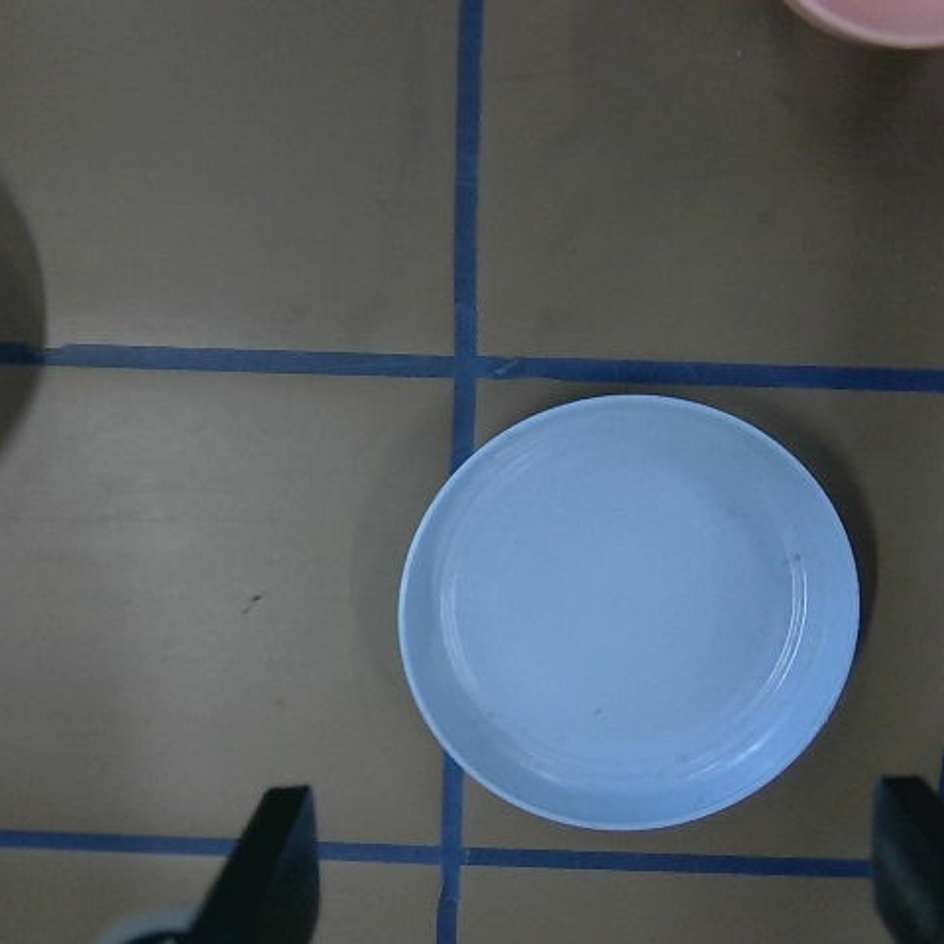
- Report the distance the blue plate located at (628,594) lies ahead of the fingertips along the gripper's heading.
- 26.0 cm forward.
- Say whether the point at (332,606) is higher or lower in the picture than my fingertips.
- In the picture, the point at (332,606) appears higher than the fingertips.
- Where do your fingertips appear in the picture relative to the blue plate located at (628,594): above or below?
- In the picture, the fingertips are below the blue plate located at (628,594).
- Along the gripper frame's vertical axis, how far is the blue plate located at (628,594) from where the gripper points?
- Move the gripper 2.8 cm down.
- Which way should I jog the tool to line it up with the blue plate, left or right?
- I'm going with right.
